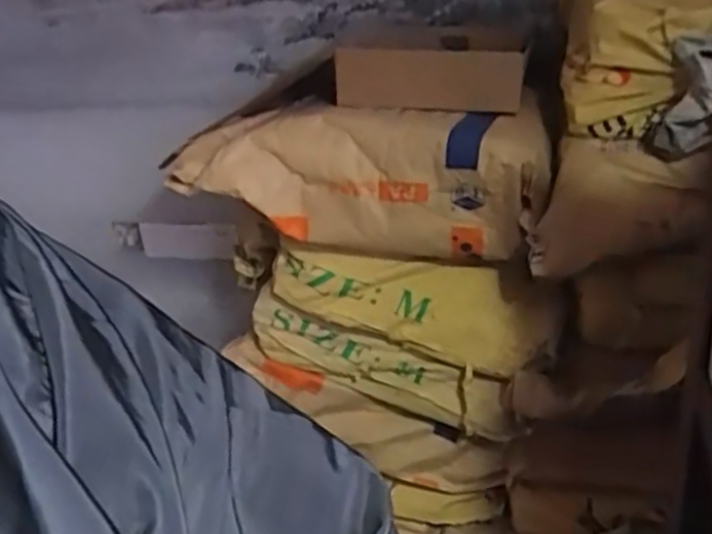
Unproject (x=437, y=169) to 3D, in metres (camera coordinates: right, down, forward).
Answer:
(0.107, -0.128, 0.969)

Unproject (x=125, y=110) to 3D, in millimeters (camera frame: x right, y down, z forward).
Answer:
(-577, -393, 1840)

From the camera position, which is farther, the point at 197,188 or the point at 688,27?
the point at 197,188

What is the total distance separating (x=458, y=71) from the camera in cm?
104.7

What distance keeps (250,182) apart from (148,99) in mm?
899

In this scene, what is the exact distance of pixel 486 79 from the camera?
3.397 feet

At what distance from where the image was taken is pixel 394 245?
1.07 meters

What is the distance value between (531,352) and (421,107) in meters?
0.40

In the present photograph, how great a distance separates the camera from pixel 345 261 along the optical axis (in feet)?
3.68

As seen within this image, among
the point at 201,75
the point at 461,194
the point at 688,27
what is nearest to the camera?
the point at 688,27

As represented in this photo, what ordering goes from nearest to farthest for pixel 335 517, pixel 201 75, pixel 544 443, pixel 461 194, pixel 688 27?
pixel 335 517
pixel 688 27
pixel 461 194
pixel 544 443
pixel 201 75

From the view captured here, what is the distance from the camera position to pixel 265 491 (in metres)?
0.27

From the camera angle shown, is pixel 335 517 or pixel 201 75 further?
pixel 201 75

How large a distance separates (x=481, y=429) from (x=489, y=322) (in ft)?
0.66

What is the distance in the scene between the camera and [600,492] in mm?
1206

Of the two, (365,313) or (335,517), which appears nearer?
(335,517)

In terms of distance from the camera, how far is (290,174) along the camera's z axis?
1058 mm

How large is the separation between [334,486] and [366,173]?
0.75 m

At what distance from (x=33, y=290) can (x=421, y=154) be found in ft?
2.63

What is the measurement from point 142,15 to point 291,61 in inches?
17.04

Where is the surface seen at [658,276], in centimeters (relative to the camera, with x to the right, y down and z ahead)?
(39.7, 1.3, 96.1)

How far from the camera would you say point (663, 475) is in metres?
1.10

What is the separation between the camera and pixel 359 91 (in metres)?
1.11
